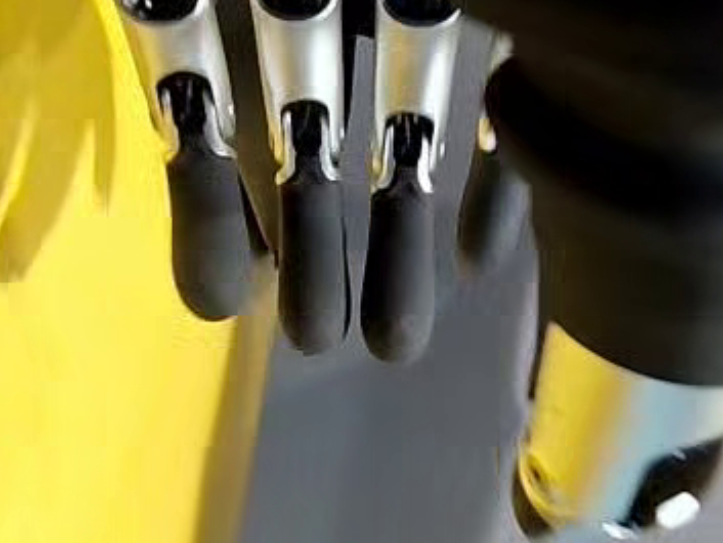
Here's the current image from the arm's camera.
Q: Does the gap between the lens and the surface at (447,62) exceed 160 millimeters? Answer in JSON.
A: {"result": false}
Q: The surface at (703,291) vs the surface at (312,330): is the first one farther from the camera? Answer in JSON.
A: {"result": false}
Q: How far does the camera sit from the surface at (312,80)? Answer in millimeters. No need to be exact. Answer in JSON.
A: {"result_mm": 119}
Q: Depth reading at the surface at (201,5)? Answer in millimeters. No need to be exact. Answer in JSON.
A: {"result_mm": 109}
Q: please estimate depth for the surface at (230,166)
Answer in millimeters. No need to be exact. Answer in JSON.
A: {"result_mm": 122}
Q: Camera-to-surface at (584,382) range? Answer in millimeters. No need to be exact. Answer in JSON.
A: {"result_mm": 78}
